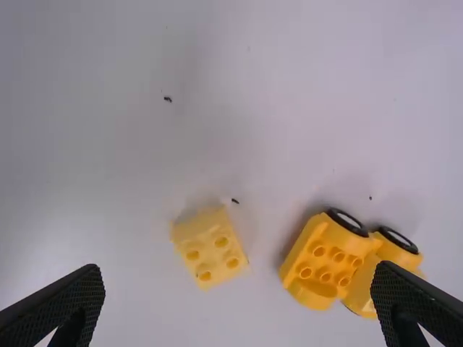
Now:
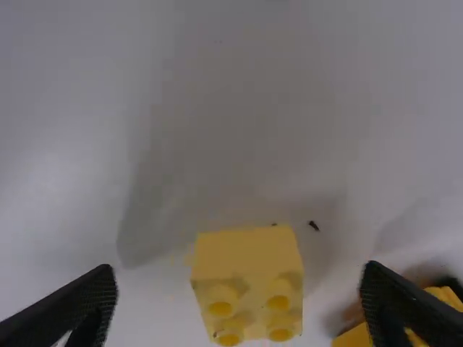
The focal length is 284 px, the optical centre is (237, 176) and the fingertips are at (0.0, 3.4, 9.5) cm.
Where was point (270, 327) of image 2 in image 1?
[225, 260]
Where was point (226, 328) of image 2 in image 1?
[201, 268]
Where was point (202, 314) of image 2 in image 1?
[185, 261]
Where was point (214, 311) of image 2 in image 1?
[191, 258]
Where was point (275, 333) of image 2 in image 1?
[230, 263]
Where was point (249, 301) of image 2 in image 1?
[208, 246]
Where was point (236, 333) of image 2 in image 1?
[208, 270]
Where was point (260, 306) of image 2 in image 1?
[214, 248]
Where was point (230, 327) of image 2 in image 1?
[203, 267]
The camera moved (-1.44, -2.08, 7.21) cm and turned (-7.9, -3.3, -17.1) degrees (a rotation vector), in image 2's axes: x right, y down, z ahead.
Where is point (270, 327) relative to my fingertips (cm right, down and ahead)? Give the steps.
Same point in image 1: (225, 260)
Lens distortion: small
With the camera's turn undone = (225, 260) rotated by (7.9, 3.3, 17.1) degrees = (224, 215)
Shift in y = 215 - 327 = -112 px
Pixels from centre = 215 - 176 = 39 px
Depth = (focal length * move down - pixels from centre * move ahead) / shift = (284 * (-2.08) - 39 * 7.21) / (-112) = (-590.72 - 281.19) / (-112) = -871.91 / (-112) = 7.8 cm
Right of the camera = (x - centre x) * depth / focal length = (270 - 237) * 7.8 / 284 = 0.9 cm
Down from the camera = (y - centre y) * depth / focal length = (327 - 176) * 7.8 / 284 = 4.1 cm
Offset = (right, down, depth) - fingertips = (0.9, 4.1, 7.8) - (0.0, 3.4, 9.5) = (0.9, 0.7, -1.7) cm
If I closed now, would that point be between the fingertips? yes
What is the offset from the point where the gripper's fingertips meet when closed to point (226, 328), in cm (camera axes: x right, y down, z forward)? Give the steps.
Same point in image 1: (201, 268)
Lens distortion: small
With the camera's turn undone = (201, 268) rotated by (7.9, 3.3, 17.1) degrees = (199, 215)
Shift in y = 215 - 328 = -113 px
Pixels from centre = 215 - 176 = 39 px
Depth = (focal length * move down - pixels from centre * move ahead) / shift = (284 * (-2.08) - 39 * 7.21) / (-113) = (-590.72 - 281.19) / (-113) = -871.91 / (-113) = 7.7 cm
Right of the camera = (x - centre x) * depth / focal length = (226 - 237) * 7.7 / 284 = -0.3 cm
Down from the camera = (y - centre y) * depth / focal length = (328 - 176) * 7.7 / 284 = 4.1 cm
Offset = (right, down, depth) - fingertips = (-0.3, 4.1, 7.7) - (0.0, 3.4, 9.5) = (-0.3, 0.7, -1.8) cm
If I closed now, would that point be between the fingertips? yes
